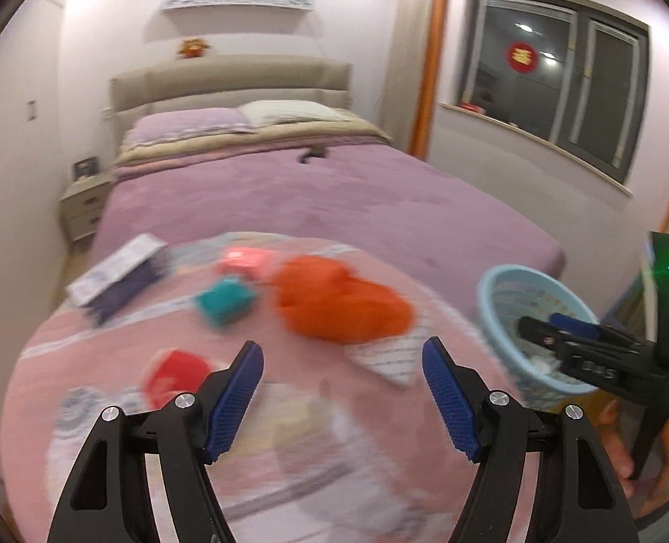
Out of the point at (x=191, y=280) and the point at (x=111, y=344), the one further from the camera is the point at (x=191, y=280).
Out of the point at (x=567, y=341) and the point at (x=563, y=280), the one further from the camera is the point at (x=563, y=280).
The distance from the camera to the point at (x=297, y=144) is 1.48 meters.
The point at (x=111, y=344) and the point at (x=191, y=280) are 0.12 meters apart.
